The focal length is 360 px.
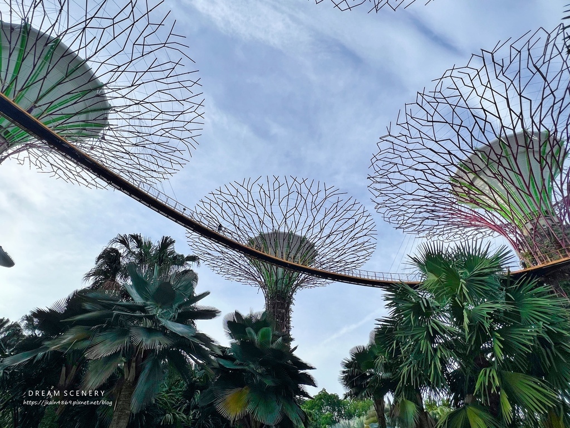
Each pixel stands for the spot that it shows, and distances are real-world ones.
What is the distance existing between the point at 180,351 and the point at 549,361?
795 cm

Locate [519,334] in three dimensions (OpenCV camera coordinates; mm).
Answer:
(4614, 2365, 7086)

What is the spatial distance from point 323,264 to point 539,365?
44.5ft

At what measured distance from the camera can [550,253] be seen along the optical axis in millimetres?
13672

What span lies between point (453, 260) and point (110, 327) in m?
8.58

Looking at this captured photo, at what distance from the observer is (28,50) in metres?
11.9

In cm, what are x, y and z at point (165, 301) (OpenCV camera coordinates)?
(-295, 216, 885)

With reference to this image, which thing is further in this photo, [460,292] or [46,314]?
[46,314]

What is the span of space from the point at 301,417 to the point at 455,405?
12.6 ft

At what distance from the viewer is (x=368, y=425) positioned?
22172 millimetres

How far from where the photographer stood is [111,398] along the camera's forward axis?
33.1 ft

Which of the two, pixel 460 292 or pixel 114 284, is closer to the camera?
pixel 460 292

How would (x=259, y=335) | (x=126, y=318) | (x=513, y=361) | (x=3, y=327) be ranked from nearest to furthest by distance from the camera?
(x=513, y=361), (x=126, y=318), (x=259, y=335), (x=3, y=327)

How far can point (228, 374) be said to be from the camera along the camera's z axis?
967 cm

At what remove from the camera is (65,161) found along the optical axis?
15.4 meters

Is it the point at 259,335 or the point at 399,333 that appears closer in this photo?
the point at 399,333

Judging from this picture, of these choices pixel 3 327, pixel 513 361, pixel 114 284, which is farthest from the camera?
pixel 3 327

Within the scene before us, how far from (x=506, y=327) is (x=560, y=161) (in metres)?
9.93

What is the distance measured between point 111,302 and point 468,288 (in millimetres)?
8445

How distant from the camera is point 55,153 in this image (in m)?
13.9

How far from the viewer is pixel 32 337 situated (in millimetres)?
9914

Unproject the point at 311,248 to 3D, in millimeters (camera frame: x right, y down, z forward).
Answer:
(1520, 2001, 20672)

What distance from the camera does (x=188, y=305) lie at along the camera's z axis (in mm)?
9195
